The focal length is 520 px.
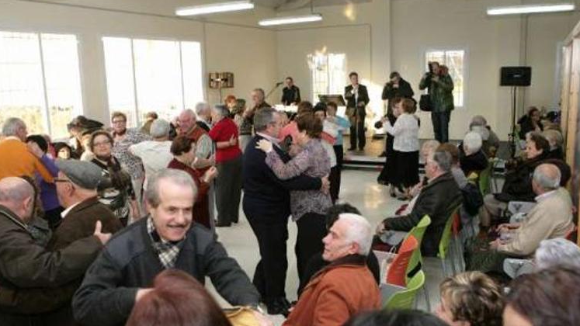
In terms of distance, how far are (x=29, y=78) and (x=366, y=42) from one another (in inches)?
328

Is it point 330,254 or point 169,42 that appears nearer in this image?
point 330,254

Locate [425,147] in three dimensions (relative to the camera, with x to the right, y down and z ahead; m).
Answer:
(1.32, -0.15, 5.17)

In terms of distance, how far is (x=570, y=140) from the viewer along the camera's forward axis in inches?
246

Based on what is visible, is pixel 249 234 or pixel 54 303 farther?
pixel 249 234

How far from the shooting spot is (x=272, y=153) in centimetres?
375

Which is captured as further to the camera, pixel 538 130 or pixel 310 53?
pixel 310 53

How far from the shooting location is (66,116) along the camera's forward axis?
8.73m

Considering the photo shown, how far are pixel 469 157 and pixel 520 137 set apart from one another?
450cm

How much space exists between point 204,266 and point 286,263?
2.10 m

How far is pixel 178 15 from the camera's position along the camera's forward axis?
10.1 meters

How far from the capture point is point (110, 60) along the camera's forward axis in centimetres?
951

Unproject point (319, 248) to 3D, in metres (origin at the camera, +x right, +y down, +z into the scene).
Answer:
(0.22, 0.65, 3.95)

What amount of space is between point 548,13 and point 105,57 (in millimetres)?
9775

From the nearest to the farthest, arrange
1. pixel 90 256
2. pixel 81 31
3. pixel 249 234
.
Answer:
pixel 90 256
pixel 249 234
pixel 81 31

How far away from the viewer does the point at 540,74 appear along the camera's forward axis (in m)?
12.5

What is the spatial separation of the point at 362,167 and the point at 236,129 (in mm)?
4594

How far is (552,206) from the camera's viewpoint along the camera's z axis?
3.57 m

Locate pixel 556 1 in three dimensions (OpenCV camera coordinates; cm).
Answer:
(603, -367, 1207)

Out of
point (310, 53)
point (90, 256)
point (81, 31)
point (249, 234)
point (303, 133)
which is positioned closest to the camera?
point (90, 256)

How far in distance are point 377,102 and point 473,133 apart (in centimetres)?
811

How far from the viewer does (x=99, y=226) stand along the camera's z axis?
2167 mm

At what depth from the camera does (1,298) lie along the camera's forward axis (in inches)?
80.0
